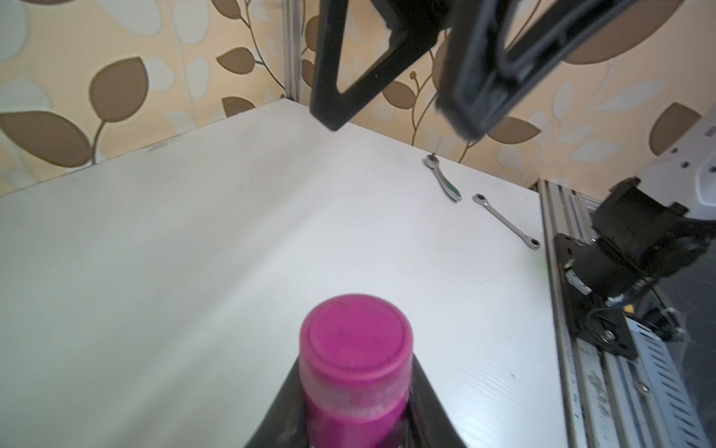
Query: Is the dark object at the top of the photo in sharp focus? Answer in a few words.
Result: No, it's blurry.
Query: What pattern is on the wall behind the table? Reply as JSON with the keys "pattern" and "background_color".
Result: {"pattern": "leaves on stems", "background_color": "cream"}
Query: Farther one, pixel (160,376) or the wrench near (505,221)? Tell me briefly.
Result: As for pixel (160,376) and the wrench near (505,221), the farther away is the wrench near (505,221).
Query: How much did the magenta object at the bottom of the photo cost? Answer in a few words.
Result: Can't tell from the photo.
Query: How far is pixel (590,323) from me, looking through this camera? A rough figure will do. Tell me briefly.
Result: The range from the camera to pixel (590,323) is 0.30 m.
